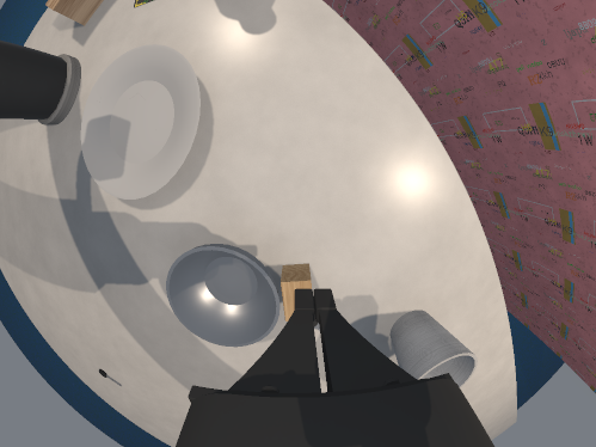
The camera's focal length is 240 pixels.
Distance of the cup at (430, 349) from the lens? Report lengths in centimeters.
Around 16.4 cm

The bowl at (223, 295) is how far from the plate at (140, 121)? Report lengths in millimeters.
Around 185 mm

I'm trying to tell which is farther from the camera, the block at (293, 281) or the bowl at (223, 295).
The bowl

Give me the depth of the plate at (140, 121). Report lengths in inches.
Around 6.9 in

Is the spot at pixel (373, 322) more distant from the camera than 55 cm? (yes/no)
No

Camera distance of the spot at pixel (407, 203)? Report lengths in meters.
Around 0.200 m

